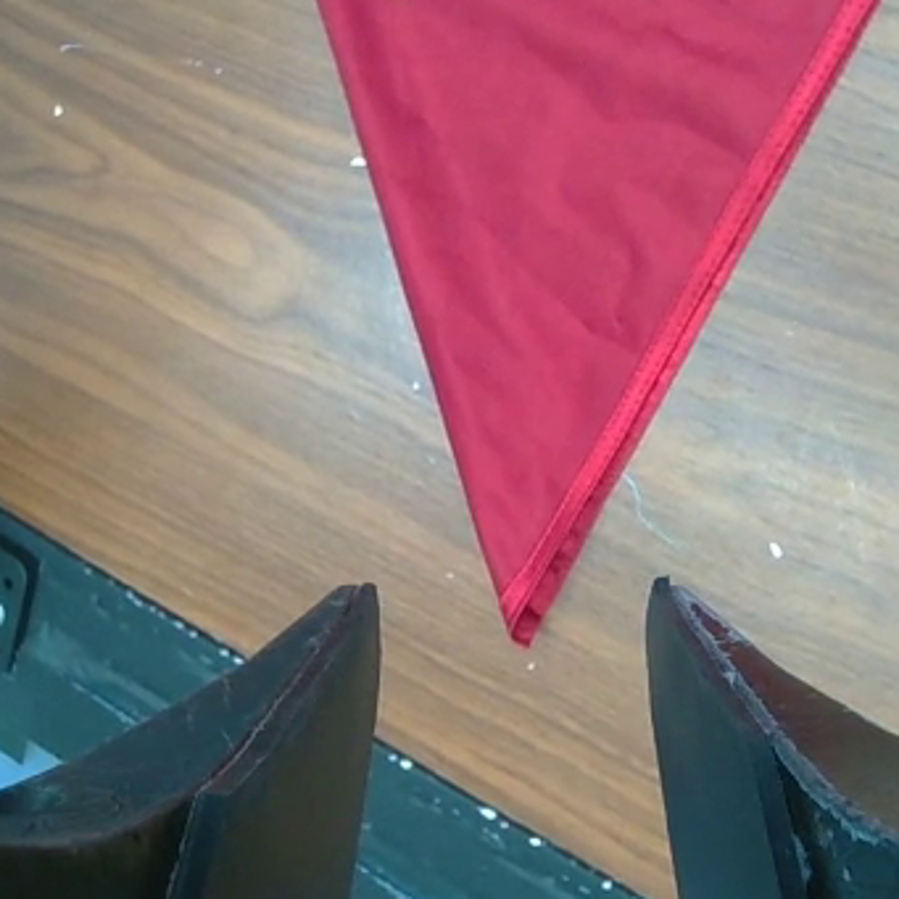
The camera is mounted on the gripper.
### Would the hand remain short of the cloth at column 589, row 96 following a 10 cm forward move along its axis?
Yep.

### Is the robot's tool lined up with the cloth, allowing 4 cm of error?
Nope.

